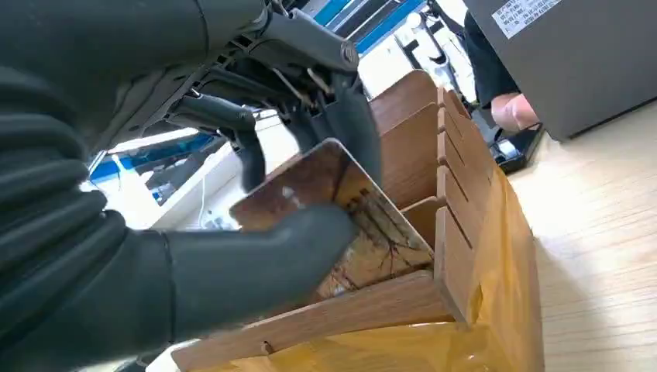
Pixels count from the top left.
Give the depth of the box near (x=457, y=232) relative to the camera. Reply in plain English. The distance between the lens and the box near (x=457, y=232) is 5.0 inches.
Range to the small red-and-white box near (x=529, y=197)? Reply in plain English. I don't see any small red-and-white box in this image.
What's the range from the camera to the spot at (x=443, y=267)? Reply in plain English. Measured from the camera, the spot at (x=443, y=267) is 4.2 inches away.
